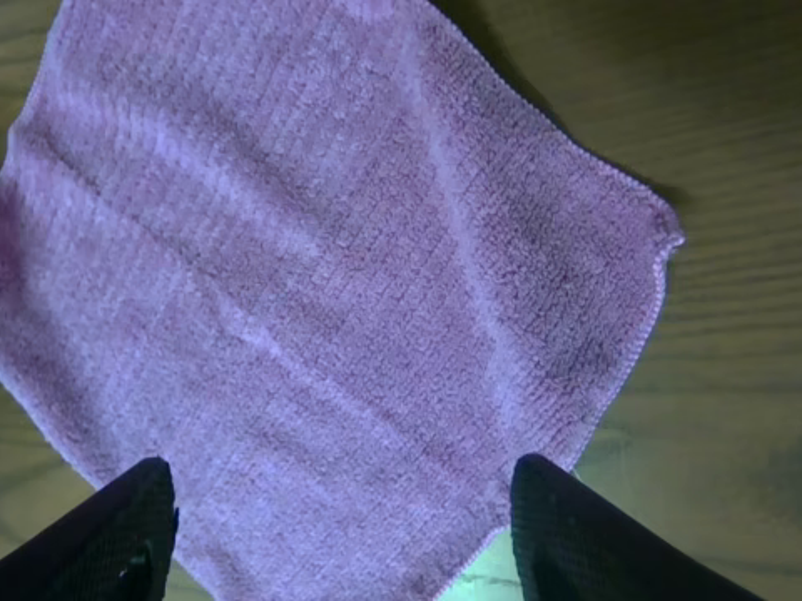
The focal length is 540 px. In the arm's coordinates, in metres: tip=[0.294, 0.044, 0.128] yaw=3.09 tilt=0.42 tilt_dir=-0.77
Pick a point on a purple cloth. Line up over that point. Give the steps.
Purple cloth: at (319, 266)
Spot straight below the gripper: (444, 332)
Gap right in the image ≈ -0.055 m
Gap up in the image ≈ 0.026 m
Image right, in the arm's axes = (cos(yaw), sin(yaw)) = (cos(3.09), sin(3.09)) = (-0.999, 0.052)
Image up, in the arm's axes = (-sin(yaw), cos(yaw)) = (-0.052, -0.999)
Move = gap right × image right + gap up × image up = -0.055 × (-0.999, 0.052) + 0.026 × (-0.052, -0.999) = (0.054, -0.029) m
Goal = tip + move = (0.294, 0.044) + (0.054, -0.029) = (0.348, 0.015) m
Length of the move = √(0.054² + (-0.029)²) = 0.061 m
Lined up before moving (within 0.02 m)? 0.061 ≥ 0.02, so no
